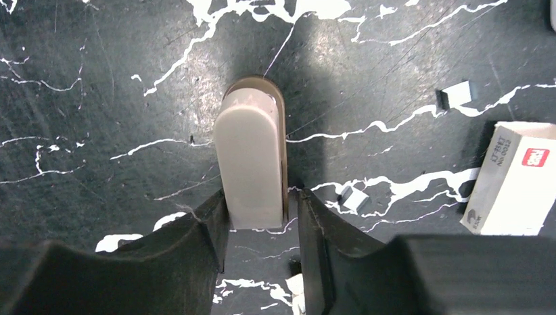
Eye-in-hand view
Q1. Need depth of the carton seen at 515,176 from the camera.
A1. Approx. 0.124m

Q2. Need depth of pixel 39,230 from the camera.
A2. Approx. 0.163m

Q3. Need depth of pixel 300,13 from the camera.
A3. Approx. 0.120m

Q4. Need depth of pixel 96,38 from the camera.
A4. Approx. 0.124m

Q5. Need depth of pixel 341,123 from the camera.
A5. Approx. 0.138m

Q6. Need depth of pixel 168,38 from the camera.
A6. Approx. 0.124m

